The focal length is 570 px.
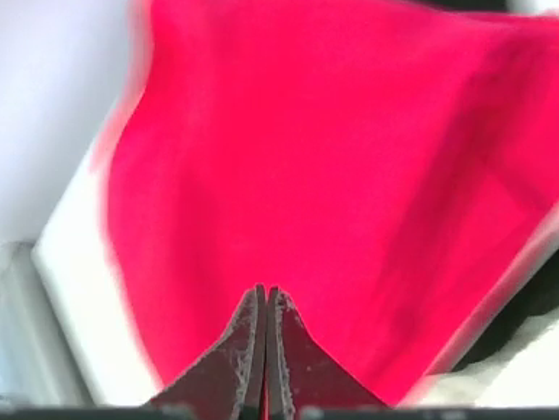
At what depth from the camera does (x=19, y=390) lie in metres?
0.56

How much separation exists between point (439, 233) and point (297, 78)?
0.09 meters

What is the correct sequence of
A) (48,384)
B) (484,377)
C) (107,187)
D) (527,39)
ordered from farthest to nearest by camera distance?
(48,384), (107,187), (484,377), (527,39)

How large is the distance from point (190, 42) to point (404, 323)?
174 mm

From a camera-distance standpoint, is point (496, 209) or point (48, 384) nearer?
point (496, 209)

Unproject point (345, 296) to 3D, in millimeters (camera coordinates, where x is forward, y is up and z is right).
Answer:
(225, -34, 26)

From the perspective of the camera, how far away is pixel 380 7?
23.2 cm

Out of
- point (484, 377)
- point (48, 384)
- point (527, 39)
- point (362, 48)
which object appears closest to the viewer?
point (527, 39)

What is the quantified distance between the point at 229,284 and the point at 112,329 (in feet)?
0.83

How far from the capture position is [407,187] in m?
0.21

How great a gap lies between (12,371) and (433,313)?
0.50 meters

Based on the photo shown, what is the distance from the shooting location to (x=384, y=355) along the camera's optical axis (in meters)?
0.23

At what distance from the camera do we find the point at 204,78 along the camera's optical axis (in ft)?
0.93

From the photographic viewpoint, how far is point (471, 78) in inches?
7.97

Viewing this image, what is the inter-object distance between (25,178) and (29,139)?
0.153ft

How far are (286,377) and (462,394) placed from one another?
215mm

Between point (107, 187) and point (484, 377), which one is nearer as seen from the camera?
point (484, 377)

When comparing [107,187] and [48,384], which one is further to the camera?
[48,384]

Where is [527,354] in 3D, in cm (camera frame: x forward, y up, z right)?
(25.9, -6.7, 11.4)

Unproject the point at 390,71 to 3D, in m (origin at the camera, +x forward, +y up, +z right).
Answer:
(0.221, 0.053, 0.043)

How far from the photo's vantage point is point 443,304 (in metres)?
0.22

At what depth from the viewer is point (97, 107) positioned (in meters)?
0.57

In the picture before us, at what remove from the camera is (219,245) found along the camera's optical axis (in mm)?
273
